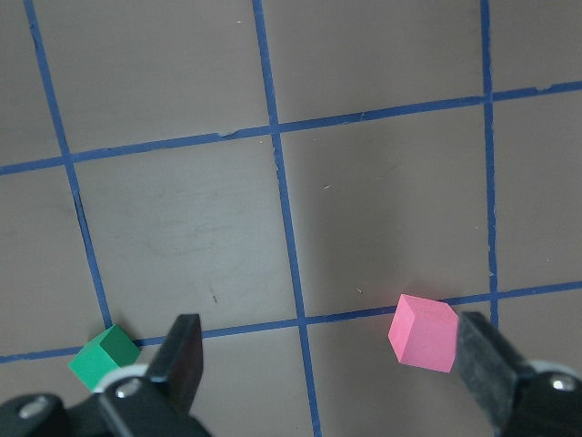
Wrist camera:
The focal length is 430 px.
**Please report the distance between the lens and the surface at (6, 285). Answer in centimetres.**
approx. 50.9 cm

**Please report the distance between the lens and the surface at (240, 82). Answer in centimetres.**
approx. 46.0 cm

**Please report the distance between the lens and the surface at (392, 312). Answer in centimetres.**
approx. 52.2 cm

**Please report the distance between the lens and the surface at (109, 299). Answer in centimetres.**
approx. 51.4 cm

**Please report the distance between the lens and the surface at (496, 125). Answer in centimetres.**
approx. 47.2 cm

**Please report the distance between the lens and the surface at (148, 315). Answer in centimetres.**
approx. 52.0 cm

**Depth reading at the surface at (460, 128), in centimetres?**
approx. 47.3 cm

